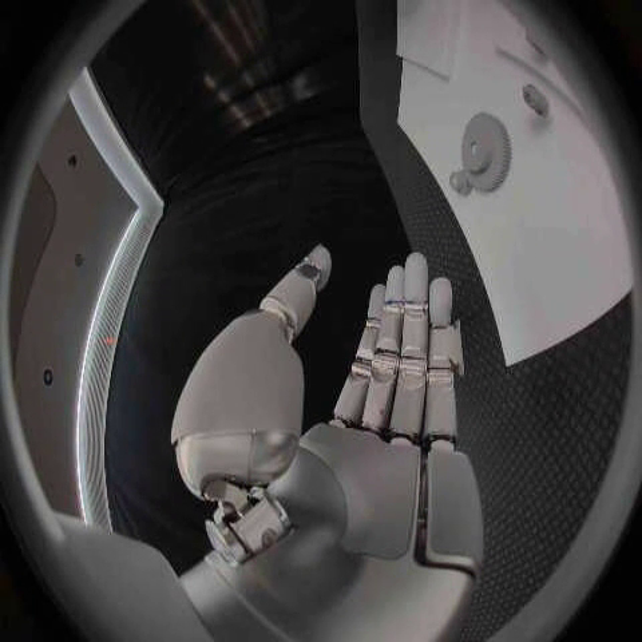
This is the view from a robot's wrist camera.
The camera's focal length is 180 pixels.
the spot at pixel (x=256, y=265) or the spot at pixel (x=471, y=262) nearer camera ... spot at pixel (x=471, y=262)
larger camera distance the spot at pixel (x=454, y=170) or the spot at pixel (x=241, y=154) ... spot at pixel (x=241, y=154)
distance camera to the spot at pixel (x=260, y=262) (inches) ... 30.8
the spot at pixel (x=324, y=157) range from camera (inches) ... 37.3
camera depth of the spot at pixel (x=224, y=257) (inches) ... 32.0
